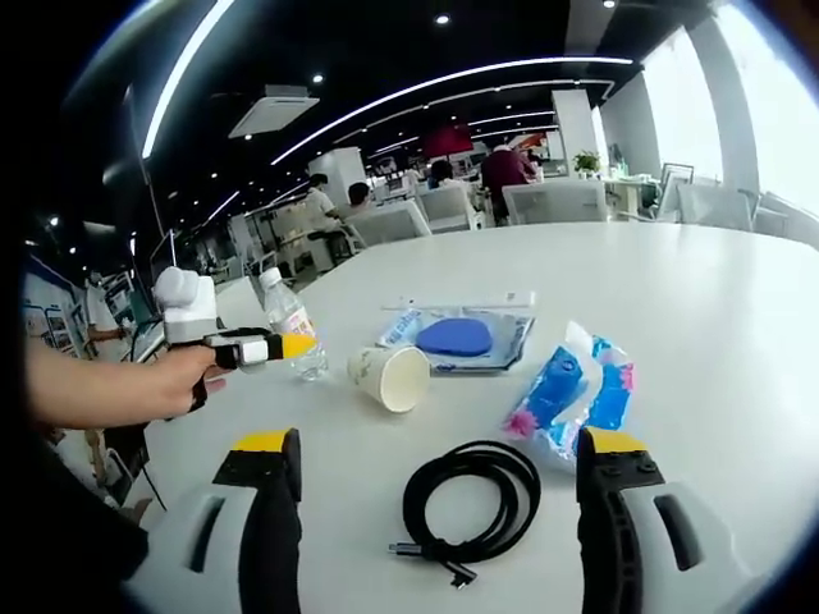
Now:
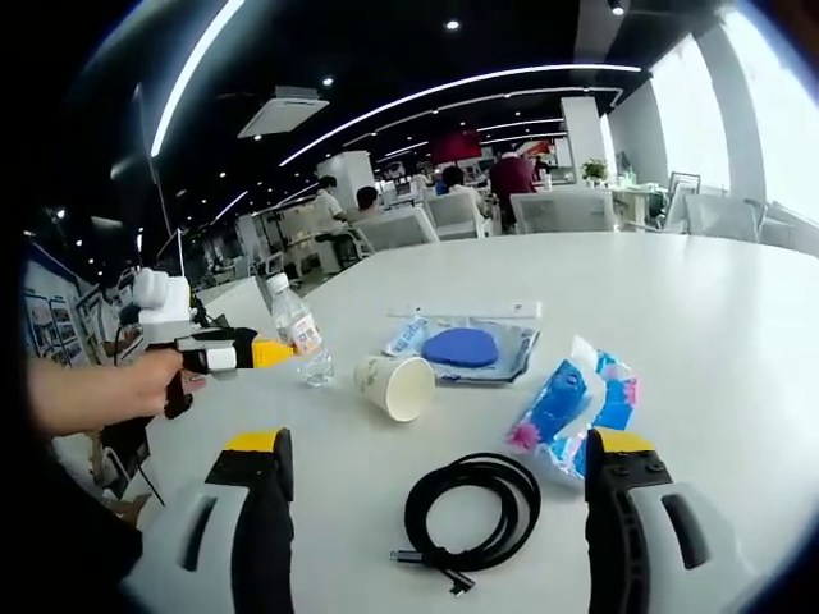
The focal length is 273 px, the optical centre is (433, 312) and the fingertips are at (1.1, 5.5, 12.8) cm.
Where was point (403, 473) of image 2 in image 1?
[400, 465]
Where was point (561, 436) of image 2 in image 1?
[558, 421]
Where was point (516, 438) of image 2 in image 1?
[513, 425]
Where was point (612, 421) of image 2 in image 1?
[609, 407]
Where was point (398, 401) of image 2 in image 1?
[393, 392]
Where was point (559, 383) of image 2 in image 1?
[555, 369]
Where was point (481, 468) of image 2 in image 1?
[479, 457]
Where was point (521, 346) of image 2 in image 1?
[515, 333]
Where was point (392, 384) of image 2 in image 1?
[386, 375]
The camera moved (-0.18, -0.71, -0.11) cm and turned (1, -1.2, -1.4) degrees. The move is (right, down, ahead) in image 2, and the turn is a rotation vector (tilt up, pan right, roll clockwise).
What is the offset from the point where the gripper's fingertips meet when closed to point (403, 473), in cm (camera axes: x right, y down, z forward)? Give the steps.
In image 1: (400, 465)
Lens distortion: too large to triangulate
Depth by eye ≈ 23.6 cm
Right of the camera ≈ -3.0 cm
Down from the camera ≈ 16.1 cm
From the fingertips = (right, down, depth) − fingertips = (-3.0, 16.1, 23.6) − (1.1, 5.5, 12.8) = (-4.1, 10.6, 10.8) cm
Would closing now pinch that exact spot? no
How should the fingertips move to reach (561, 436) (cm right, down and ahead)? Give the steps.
In image 1: (558, 421)
Lens distortion: too large to triangulate
Depth by eye ≈ 17.9 cm
Right of the camera ≈ 9.9 cm
Down from the camera ≈ 9.7 cm
From the fingertips = (right, down, depth) − fingertips = (9.9, 9.7, 17.9) − (1.1, 5.5, 12.8) = (8.8, 4.2, 5.1) cm
Would closing now pinch that exact spot? no
